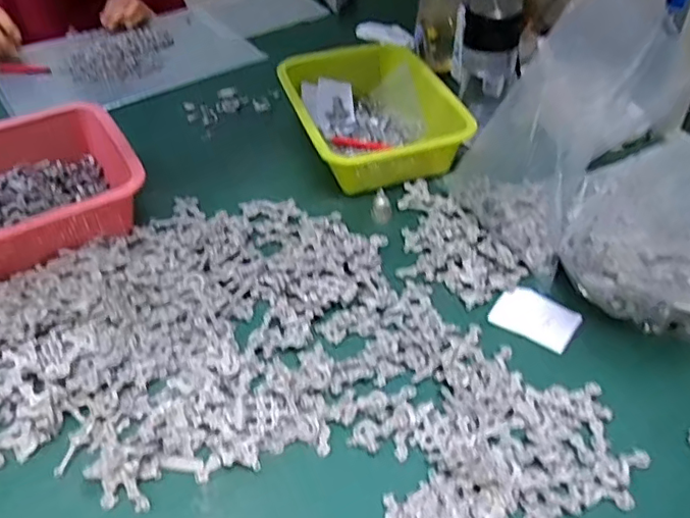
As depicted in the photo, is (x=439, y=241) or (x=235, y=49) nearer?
(x=439, y=241)

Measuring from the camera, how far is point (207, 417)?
1.616 ft

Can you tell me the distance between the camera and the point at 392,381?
528 mm

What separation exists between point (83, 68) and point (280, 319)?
2.207 feet

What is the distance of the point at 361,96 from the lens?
0.881 meters

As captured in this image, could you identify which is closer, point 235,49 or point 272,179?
point 272,179

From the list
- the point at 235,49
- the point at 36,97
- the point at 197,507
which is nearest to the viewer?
the point at 197,507

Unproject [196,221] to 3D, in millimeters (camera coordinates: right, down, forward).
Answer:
(-174, -44, 695)

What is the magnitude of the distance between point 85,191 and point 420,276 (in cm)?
42.5

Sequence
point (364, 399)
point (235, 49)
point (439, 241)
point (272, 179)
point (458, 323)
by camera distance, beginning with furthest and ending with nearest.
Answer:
point (235, 49), point (272, 179), point (439, 241), point (458, 323), point (364, 399)

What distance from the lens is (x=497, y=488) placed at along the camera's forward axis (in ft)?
1.438

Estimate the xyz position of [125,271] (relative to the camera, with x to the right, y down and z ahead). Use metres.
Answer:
(-0.221, 0.013, 0.598)

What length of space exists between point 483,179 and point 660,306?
0.257 metres

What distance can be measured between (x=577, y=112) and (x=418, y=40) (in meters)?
0.286

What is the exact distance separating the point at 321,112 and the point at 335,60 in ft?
0.262

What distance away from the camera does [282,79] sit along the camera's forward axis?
0.819 meters

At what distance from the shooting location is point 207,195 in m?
0.771

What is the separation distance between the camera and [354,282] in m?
0.592

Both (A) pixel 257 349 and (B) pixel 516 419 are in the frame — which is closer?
(B) pixel 516 419

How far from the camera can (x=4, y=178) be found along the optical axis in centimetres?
72.2

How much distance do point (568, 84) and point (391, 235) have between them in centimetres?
38.0

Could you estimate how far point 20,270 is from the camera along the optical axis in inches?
24.76

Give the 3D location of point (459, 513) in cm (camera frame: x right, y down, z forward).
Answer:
(8.1, 18.0, 41.9)
